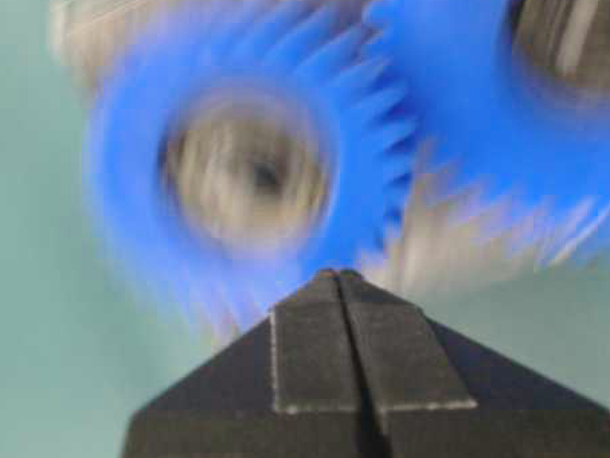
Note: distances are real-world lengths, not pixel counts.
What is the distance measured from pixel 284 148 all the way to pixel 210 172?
0.015m

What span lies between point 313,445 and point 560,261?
160 millimetres

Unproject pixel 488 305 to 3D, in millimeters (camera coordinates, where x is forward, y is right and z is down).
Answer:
(238, 50, 21)

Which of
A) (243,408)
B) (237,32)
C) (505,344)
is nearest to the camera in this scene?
(243,408)

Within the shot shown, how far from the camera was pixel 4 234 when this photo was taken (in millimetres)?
256

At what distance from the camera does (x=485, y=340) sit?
0.242 meters

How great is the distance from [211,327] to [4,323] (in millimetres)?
65

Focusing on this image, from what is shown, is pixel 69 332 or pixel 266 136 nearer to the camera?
pixel 266 136

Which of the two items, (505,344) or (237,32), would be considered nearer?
(237,32)

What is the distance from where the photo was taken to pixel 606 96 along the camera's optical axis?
0.157 metres

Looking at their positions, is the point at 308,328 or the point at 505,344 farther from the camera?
the point at 505,344

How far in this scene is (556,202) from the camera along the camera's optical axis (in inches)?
6.41

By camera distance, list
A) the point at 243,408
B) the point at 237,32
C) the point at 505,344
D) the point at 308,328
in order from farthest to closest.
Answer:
the point at 505,344 > the point at 237,32 > the point at 308,328 > the point at 243,408

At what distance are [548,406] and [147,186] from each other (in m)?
0.095

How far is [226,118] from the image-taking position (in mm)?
159

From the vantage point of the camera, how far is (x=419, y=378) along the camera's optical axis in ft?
0.332

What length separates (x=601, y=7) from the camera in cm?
15.4

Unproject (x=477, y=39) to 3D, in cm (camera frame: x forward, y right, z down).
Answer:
(15.7, 3.0, -3.3)

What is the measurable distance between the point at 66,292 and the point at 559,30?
163 millimetres

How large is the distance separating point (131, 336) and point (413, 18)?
14.2 cm

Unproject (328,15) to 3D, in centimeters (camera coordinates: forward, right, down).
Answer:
(15.3, 0.4, -3.7)

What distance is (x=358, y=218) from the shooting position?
0.524 ft

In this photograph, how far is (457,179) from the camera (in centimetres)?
16.5
